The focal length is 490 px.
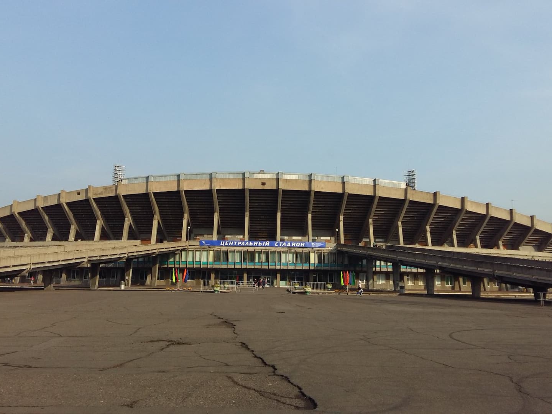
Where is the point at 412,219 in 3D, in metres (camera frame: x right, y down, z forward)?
(21.30, 1.95, 78.15)

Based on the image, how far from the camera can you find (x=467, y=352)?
12.2m

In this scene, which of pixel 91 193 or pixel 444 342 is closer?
pixel 444 342

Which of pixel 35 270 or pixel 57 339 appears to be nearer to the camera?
pixel 57 339

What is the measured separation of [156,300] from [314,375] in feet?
80.6

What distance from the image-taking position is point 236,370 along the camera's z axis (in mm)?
9395

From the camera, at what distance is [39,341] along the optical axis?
42.0ft

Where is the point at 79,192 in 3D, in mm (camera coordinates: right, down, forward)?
(-28575, -2096, 71136)

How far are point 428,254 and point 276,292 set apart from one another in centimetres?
1536

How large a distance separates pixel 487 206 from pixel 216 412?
2992 inches

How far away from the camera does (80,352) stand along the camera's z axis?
11.1 meters

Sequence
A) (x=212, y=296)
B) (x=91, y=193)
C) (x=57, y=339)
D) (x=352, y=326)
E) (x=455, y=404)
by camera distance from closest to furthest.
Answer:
(x=455, y=404), (x=57, y=339), (x=352, y=326), (x=212, y=296), (x=91, y=193)

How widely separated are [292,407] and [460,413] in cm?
229

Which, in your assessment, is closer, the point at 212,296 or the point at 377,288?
the point at 212,296

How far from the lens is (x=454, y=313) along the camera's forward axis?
24.4 metres

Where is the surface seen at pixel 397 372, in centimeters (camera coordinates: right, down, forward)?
(232, 315, 951)

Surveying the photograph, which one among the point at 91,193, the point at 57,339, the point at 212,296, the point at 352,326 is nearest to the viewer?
the point at 57,339

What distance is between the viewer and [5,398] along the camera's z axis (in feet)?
23.1

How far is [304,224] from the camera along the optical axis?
78557 mm

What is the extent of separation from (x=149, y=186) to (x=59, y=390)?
208ft

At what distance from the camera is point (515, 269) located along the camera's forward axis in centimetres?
3901

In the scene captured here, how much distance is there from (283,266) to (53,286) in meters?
31.3

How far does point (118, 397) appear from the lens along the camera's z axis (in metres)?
7.25
